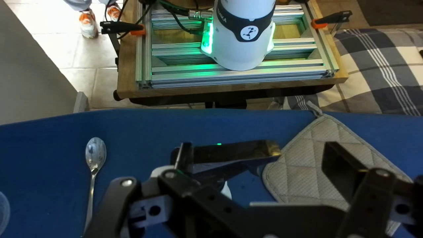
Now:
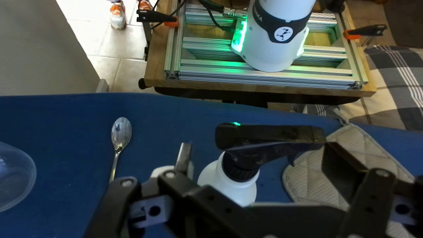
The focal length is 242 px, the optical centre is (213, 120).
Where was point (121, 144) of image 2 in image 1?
[97, 166]
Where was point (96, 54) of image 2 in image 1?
[70, 66]
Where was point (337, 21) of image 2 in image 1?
[304, 12]
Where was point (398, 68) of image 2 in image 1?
[368, 50]
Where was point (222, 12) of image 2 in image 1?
[187, 15]
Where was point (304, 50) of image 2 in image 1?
[274, 44]
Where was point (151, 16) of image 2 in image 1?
[116, 27]
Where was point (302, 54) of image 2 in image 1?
[273, 49]
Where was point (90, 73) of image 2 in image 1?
[65, 87]
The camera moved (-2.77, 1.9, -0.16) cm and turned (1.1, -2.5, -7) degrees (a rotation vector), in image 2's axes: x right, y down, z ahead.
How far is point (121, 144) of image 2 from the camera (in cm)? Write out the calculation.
Same point in image 1: (97, 166)
Lens distortion: small
Corrected for the turn = (97, 166) rotated by (-1.1, 2.5, 7) degrees = (104, 156)
Parallax in x = 104 - 121 = -17 px
Pixels from centre = 104 - 213 = -109 px
Depth = (focal length * move right - pixels from centre * move ahead) / parallax = (242 * (-2.77) - (-109) * (-0.16)) / (-17) = (-670.34 - 17.44) / (-17) = -687.78 / (-17) = 40.5 cm
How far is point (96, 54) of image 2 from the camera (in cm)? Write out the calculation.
Same point in image 1: (70, 66)
Lens distortion: small
Corrected for the turn = (70, 66) rotated by (-1.1, 2.5, 7) degrees = (92, 56)
Parallax in x = 92 - 96 = -4 px, too small to triangulate
Depth ≈ 162.1 cm
